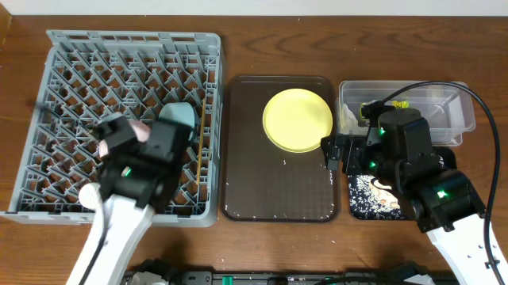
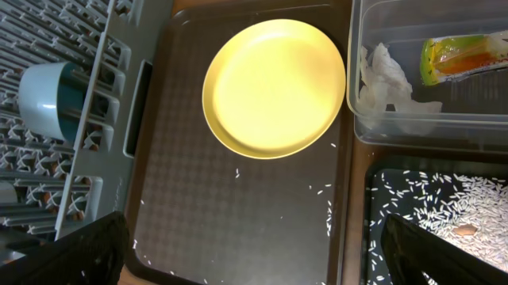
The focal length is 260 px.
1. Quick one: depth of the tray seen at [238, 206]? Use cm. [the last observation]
32.5 centimetres.
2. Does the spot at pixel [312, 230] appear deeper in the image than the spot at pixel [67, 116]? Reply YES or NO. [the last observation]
NO.
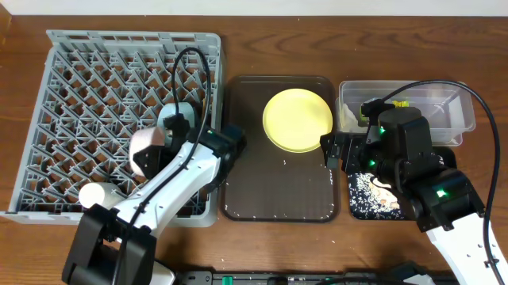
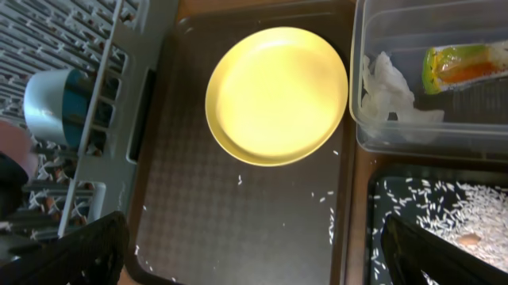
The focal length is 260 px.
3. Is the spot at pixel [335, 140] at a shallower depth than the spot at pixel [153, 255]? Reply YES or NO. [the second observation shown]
YES.
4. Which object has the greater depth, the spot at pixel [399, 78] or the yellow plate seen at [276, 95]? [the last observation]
The yellow plate seen at [276, 95].
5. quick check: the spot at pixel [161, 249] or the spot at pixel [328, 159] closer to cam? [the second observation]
The spot at pixel [328, 159].
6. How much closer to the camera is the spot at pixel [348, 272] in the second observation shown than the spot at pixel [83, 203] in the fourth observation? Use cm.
4.9 centimetres.
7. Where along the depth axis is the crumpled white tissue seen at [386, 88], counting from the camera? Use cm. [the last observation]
27.8 centimetres.
